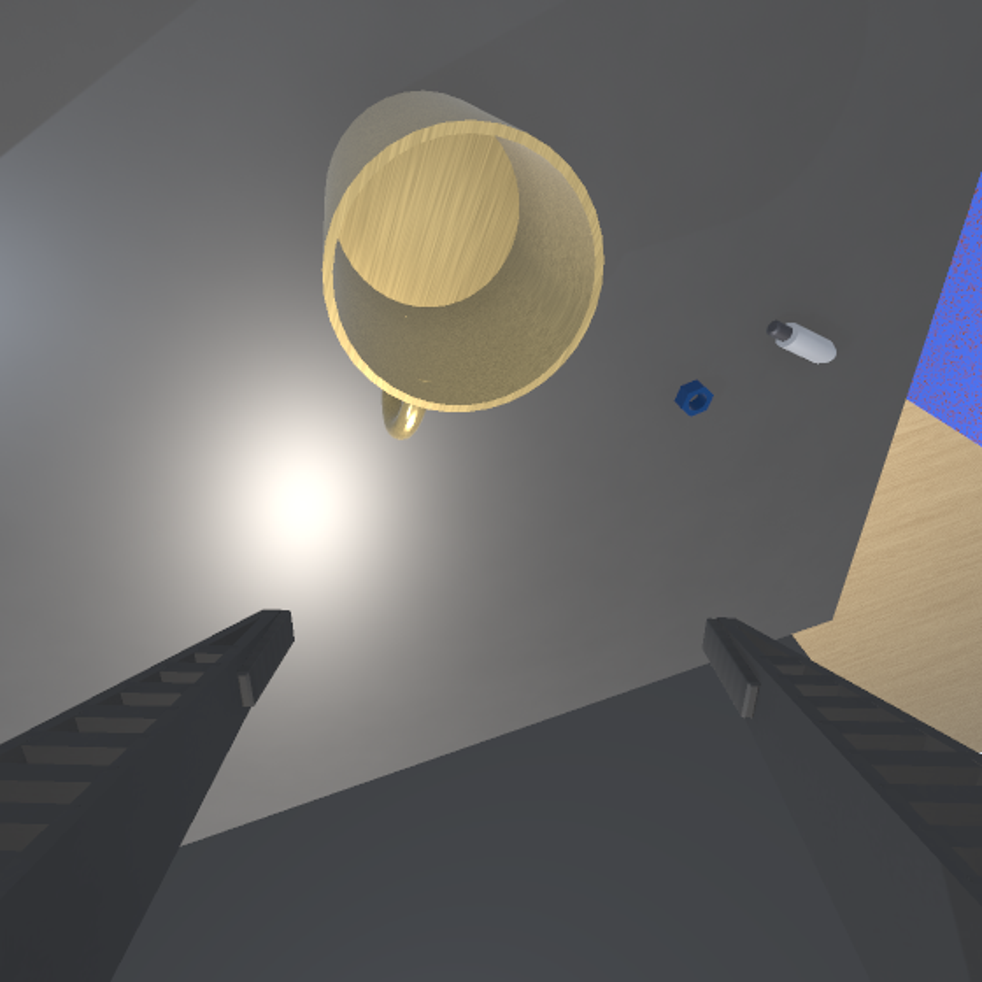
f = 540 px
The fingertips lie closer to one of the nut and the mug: the mug.
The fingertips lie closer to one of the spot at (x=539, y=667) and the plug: the plug.
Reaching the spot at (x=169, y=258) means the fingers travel 0.148 m to the left, 0.085 m up and 0.158 m forward.
